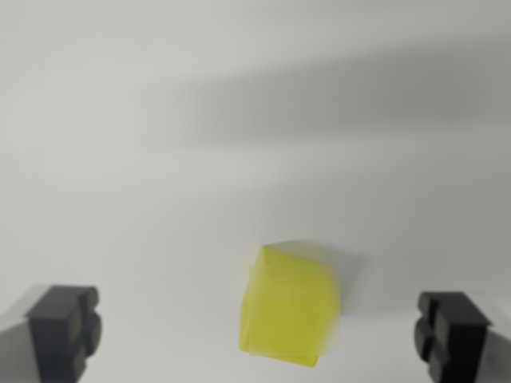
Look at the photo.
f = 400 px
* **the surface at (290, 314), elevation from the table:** 54 millimeters
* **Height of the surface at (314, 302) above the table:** 54 millimeters
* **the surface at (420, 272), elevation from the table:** 0 millimeters
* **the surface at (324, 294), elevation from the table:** 50 millimeters
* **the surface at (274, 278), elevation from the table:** 48 millimeters
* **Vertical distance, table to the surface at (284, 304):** 54 millimeters
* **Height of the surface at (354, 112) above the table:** 0 millimeters
